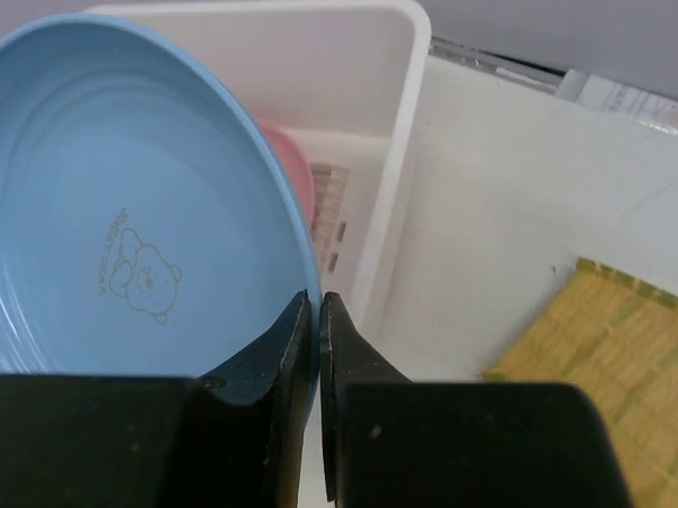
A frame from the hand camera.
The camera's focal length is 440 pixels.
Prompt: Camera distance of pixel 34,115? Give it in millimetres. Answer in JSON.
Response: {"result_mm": 182}

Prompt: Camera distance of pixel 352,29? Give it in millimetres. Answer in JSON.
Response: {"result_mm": 333}

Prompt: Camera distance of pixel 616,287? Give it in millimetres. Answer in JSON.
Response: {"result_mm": 336}

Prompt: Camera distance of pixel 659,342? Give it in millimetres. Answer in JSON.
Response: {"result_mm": 325}

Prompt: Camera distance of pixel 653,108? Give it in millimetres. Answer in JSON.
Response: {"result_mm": 417}

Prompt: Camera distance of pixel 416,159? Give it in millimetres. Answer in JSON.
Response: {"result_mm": 451}

